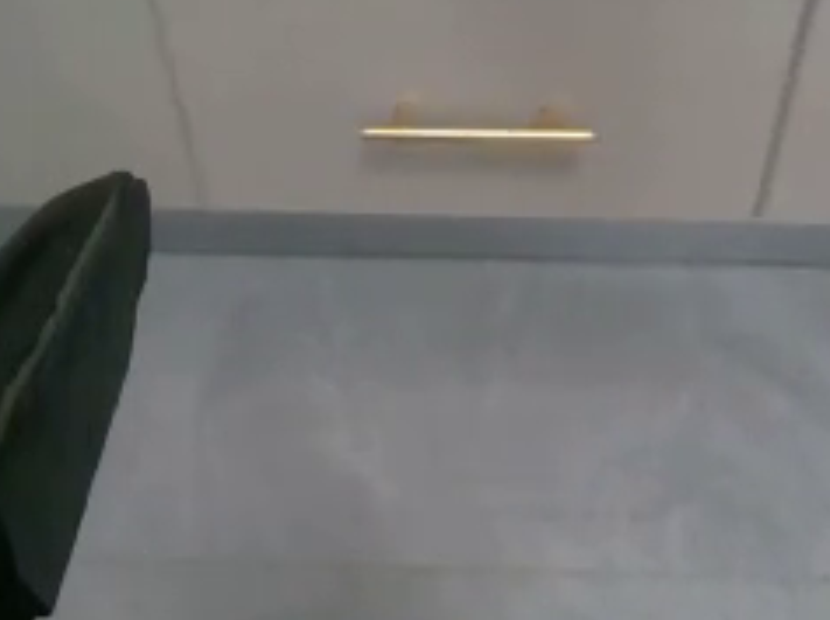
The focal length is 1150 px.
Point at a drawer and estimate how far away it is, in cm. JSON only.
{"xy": [642, 57], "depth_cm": 74.9}
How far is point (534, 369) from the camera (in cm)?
80.4
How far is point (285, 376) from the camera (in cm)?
81.0
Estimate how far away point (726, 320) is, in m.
0.827
